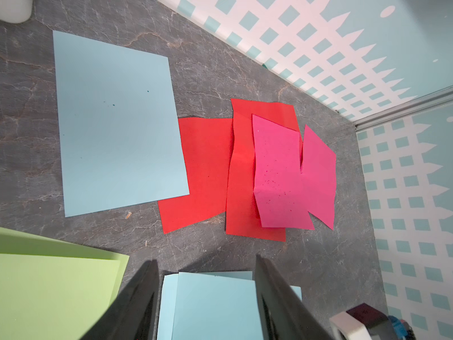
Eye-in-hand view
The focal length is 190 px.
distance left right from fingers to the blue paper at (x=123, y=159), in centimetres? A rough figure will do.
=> 10 centimetres to the left
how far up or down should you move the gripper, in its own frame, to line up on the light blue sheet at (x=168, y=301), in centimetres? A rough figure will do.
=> 16 centimetres down
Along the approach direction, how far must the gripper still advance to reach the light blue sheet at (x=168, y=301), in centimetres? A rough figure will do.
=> 7 centimetres
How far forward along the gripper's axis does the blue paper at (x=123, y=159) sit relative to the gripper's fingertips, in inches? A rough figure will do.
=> 6 inches
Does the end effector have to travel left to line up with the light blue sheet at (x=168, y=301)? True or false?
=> true
